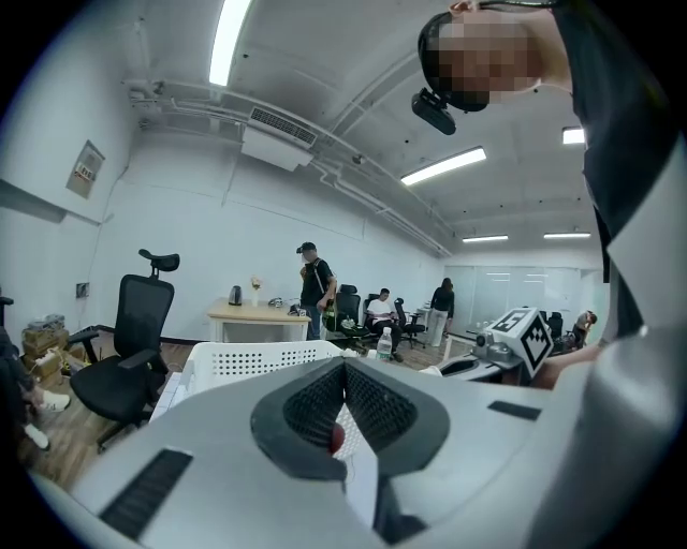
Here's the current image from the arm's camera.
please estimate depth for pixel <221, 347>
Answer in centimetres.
The depth is 30.9 cm.
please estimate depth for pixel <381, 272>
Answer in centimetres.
The depth is 363.5 cm.
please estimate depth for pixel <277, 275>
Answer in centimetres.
The depth is 241.8 cm.
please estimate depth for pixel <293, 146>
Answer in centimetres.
The depth is 175.7 cm.
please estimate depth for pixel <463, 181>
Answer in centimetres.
The depth is 266.0 cm.
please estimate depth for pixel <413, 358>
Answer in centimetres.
The depth is 260.4 cm.
